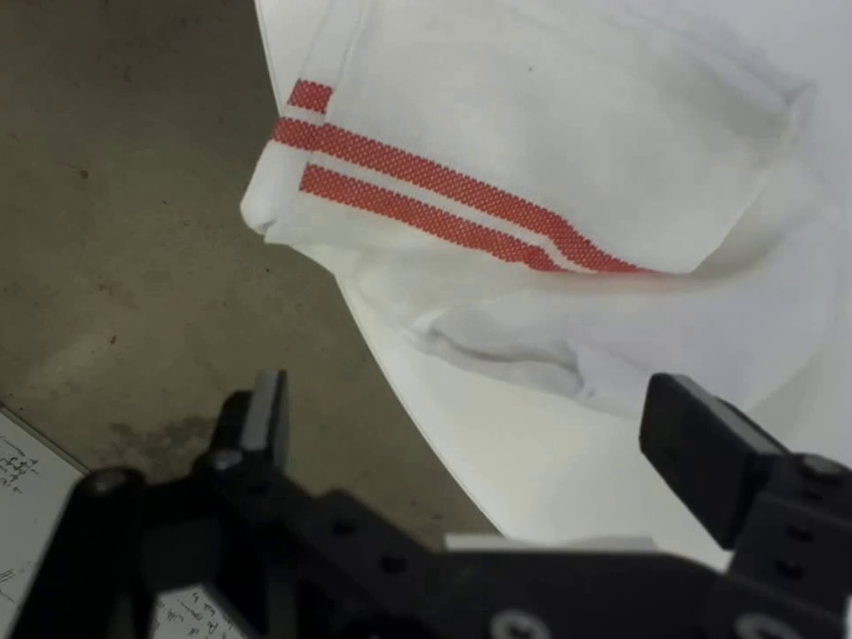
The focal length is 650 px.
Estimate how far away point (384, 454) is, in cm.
132.1
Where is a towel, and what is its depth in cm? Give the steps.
Position in the image: (527, 152)
Endpoints: (282, 110), (834, 273)
Size in the image = sqrt((834 - 282)**2 + (273 - 110)**2) = 576 px
True size ~ 19.9 cm
Distance from the camera = focal length * true size / size in the image = 650 * 19.9 / 576 = 22.5 cm
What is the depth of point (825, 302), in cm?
21.9
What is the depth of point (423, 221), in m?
0.24
